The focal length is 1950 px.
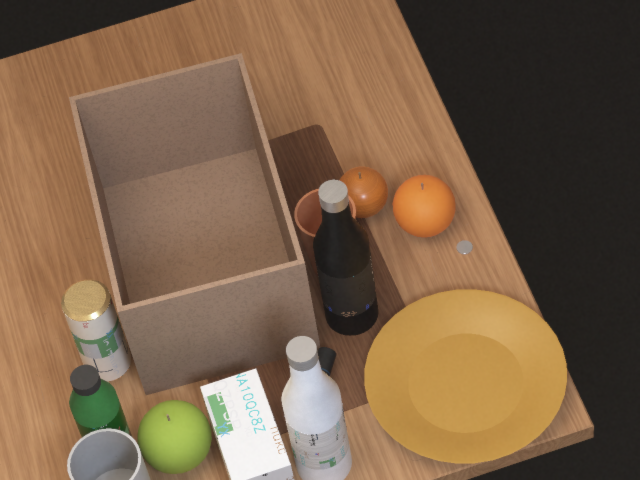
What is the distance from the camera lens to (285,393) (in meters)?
1.96

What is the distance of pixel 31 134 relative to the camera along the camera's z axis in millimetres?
2381

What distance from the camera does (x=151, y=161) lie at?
230.0 centimetres

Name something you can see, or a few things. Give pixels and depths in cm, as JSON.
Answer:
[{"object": "bottle", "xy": [344, 264], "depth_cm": 205.5}, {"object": "can", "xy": [96, 328], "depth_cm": 207.5}]

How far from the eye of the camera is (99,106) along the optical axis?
7.217ft

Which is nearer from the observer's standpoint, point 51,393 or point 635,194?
point 51,393

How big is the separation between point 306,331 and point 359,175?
20.4cm

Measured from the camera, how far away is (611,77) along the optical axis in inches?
132.85

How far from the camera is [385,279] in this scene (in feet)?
7.24

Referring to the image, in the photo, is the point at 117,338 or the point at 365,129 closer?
the point at 117,338

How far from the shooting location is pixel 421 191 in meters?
2.19

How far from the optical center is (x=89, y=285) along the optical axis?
2080mm

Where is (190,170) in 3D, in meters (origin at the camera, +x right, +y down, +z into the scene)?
(-0.154, -0.083, 2.320)

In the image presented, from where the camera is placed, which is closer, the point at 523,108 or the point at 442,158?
the point at 442,158

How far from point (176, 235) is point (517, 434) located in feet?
1.57

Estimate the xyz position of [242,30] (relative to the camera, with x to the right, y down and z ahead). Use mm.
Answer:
(-97, -263, 2444)

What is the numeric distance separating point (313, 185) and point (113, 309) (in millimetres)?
328

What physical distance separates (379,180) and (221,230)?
195 mm
